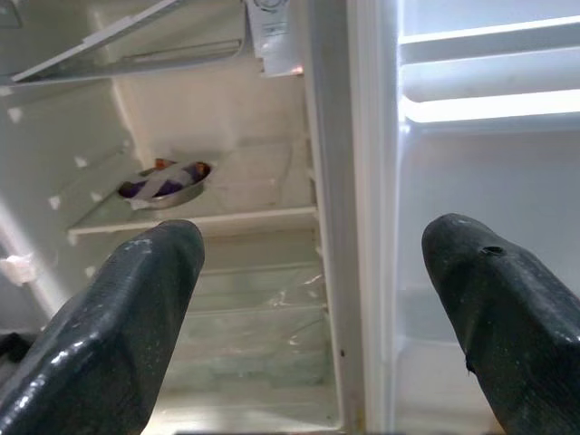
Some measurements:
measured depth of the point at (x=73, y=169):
57.3 cm
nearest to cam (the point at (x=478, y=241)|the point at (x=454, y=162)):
the point at (x=478, y=241)
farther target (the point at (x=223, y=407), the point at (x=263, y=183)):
the point at (x=223, y=407)
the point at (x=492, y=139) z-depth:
23.1 cm
